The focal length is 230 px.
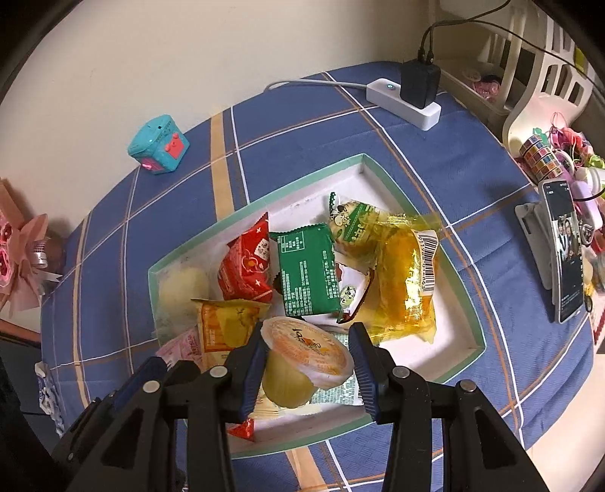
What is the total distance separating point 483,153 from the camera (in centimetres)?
23.1

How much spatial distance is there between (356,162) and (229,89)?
12.40 inches

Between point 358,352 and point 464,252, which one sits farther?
point 464,252

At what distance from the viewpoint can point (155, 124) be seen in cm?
26.7

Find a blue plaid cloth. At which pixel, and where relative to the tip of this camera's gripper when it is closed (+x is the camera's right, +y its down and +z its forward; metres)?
(435, 159), offset (0.163, -0.173, 0.112)

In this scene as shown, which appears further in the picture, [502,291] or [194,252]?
[194,252]

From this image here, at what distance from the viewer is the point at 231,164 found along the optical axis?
29.9 centimetres

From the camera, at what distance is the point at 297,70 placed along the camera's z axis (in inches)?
13.21

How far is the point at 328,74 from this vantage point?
34.2 cm

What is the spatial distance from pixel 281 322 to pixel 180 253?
0.19 meters

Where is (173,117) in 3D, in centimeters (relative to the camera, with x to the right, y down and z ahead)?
(-26.2, -29.3, 33.2)

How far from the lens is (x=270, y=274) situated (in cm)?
19.8

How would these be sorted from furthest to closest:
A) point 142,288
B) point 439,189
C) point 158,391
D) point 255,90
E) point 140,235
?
point 255,90 > point 140,235 > point 142,288 > point 439,189 > point 158,391

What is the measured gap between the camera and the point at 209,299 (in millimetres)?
235

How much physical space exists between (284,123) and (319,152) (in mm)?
92

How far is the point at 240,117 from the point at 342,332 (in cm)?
38.3

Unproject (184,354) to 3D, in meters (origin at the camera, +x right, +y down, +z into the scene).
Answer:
(-0.107, 0.078, 0.174)

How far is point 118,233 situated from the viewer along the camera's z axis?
1.059 ft
